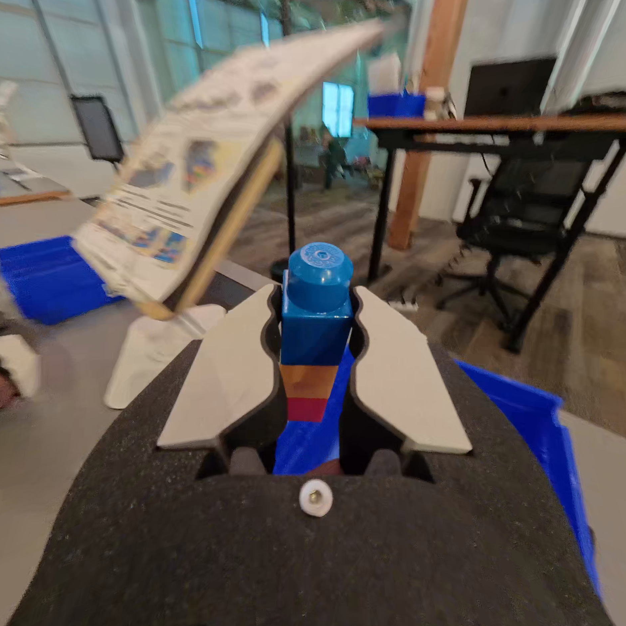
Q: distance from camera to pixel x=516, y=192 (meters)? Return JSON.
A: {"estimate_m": 1.67}
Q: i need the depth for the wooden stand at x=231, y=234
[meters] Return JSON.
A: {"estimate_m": 0.26}
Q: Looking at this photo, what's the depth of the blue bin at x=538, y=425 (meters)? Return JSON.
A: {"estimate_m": 0.27}
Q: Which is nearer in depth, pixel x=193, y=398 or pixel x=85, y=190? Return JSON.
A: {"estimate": "pixel x=193, y=398"}
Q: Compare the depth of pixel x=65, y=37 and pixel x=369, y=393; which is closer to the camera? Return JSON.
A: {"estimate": "pixel x=369, y=393"}
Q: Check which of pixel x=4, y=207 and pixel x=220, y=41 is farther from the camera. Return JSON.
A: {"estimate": "pixel x=220, y=41"}
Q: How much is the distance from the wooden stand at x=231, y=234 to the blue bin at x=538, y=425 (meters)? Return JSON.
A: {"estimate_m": 0.36}
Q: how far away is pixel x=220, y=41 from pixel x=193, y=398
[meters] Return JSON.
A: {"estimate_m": 6.56}
